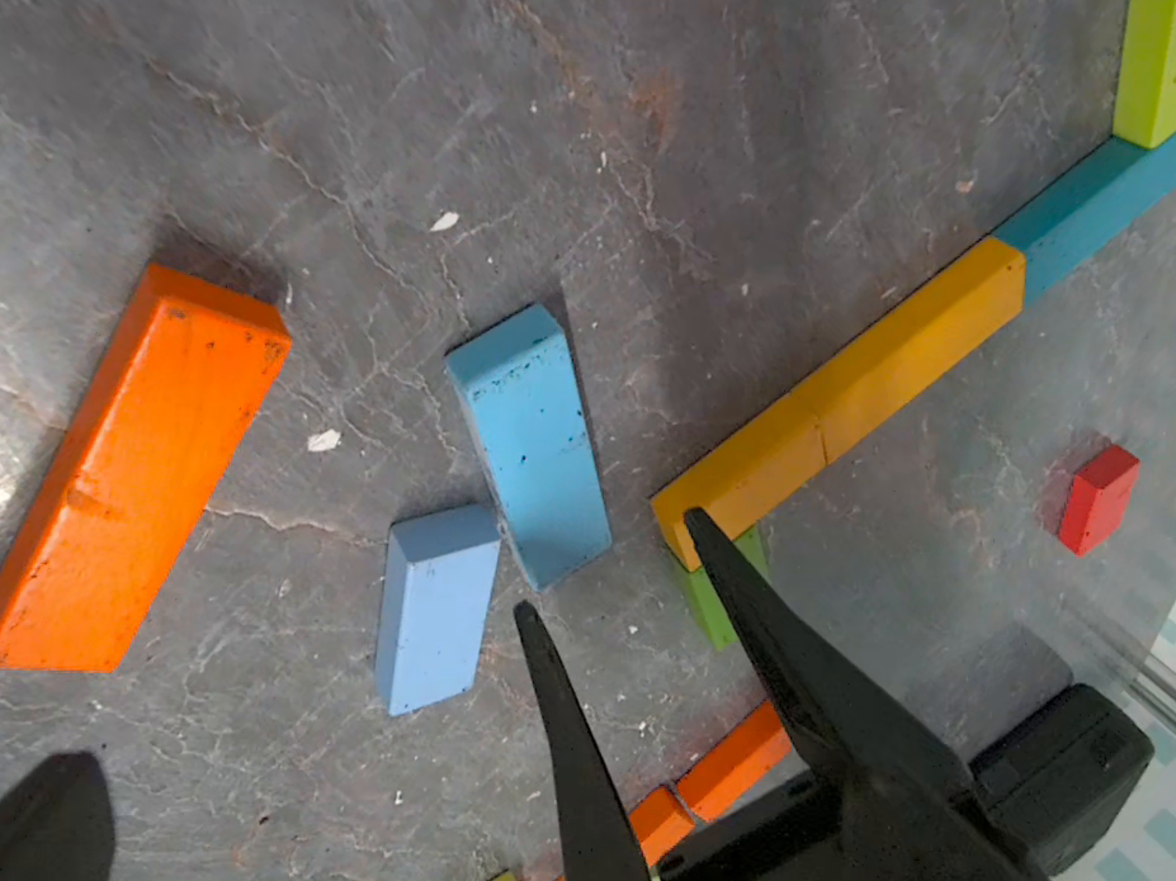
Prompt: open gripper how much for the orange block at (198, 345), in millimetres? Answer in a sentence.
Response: A grasp on the orange block at (198, 345) requires a jaw opening of about 31 mm.

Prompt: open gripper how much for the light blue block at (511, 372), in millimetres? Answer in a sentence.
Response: A grasp on the light blue block at (511, 372) requires a jaw opening of about 29 mm.

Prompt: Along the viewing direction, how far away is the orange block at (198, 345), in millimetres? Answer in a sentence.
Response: The depth of the orange block at (198, 345) is 164 mm.

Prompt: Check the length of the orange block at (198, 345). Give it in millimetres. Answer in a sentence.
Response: The object referred to as the orange block at (198, 345) is roughly 90 mm long.

